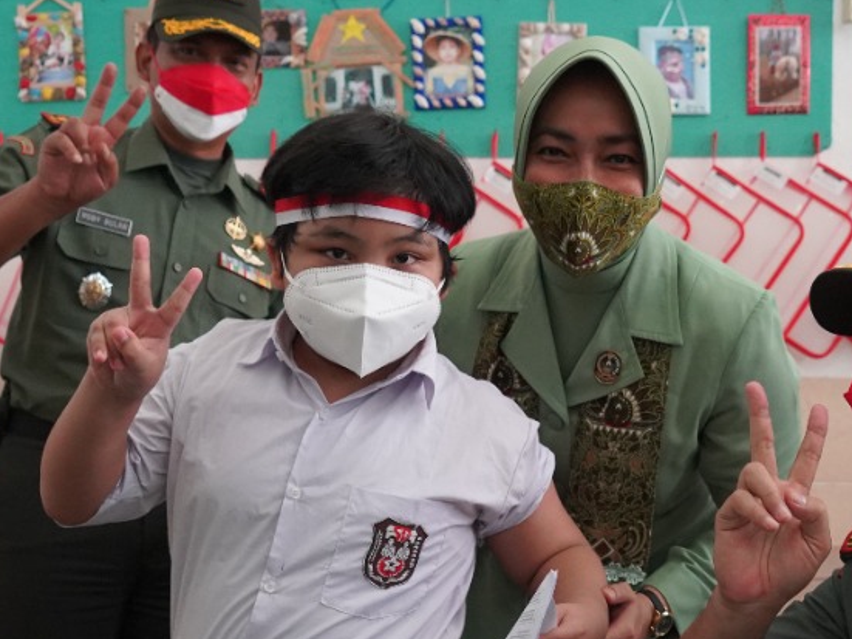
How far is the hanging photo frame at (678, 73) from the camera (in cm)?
377.9
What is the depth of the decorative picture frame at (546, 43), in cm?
380.7
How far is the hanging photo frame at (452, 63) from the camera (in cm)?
382.6
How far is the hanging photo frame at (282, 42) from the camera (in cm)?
384.2
